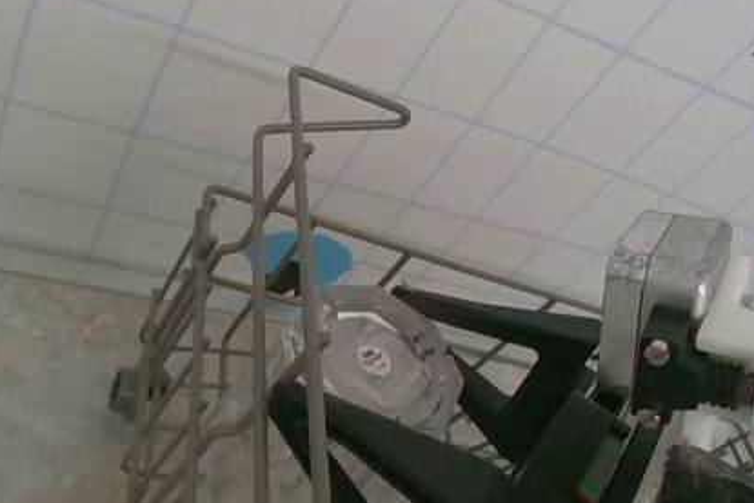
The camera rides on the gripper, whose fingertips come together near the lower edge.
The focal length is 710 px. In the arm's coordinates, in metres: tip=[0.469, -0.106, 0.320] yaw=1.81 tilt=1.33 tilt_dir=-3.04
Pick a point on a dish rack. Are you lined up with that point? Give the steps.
Dish rack: at (146, 404)
Going straight down, the gripper lands: below the picture
Offset right in the picture ≈ 0.035 m
Offset up in the picture ≈ 0.192 m
Picture right, in the arm's axes = (cos(yaw), sin(yaw)) = (cos(1.81), sin(1.81)) = (-0.237, 0.972)
Picture up, in the arm's axes = (-sin(yaw), cos(yaw)) = (-0.972, -0.237)
Move = offset right * picture right + offset up * picture up = 0.035 * (-0.237, 0.972) + 0.192 * (-0.972, -0.237) = (-0.195, -0.011) m
New position = tip + move = (0.469, -0.106) + (-0.195, -0.011) = (0.274, -0.117) m
Distance to move = sqrt((-0.195)^2 + (-0.011)^2) = 0.195 m
Lined up (within 0.02 m)? 0.195 >= 0.02, so no
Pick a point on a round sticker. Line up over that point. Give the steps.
Round sticker: at (371, 358)
Going straight down, the gripper lands: below the picture
Offset right in the picture ≈ 0.069 m
Offset up in the picture ≈ 0.107 m
Picture right, in the arm's axes = (cos(yaw), sin(yaw)) = (cos(1.81), sin(1.81)) = (-0.237, 0.972)
Picture up, in the arm's axes = (-sin(yaw), cos(yaw)) = (-0.972, -0.237)
Move = offset right * picture right + offset up * picture up = 0.069 * (-0.237, 0.972) + 0.107 * (-0.972, -0.237) = (-0.120, 0.042) m
New position = tip + move = (0.469, -0.106) + (-0.120, 0.042) = (0.349, -0.064) m
Distance to move = sqrt((-0.120)^2 + 0.042^2) = 0.127 m
Lined up before moving (within 0.02 m)? 0.127 >= 0.02, so no
